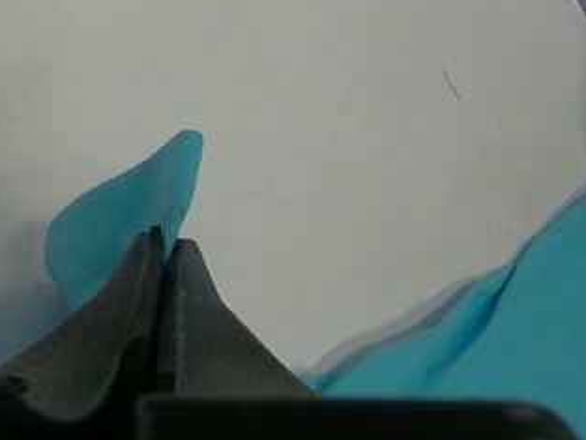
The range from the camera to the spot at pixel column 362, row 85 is 38.2 centimetres.
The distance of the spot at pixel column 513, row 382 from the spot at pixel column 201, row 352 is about 33.6 centimetres.
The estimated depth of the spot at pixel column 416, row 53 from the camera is 42.8 centimetres.
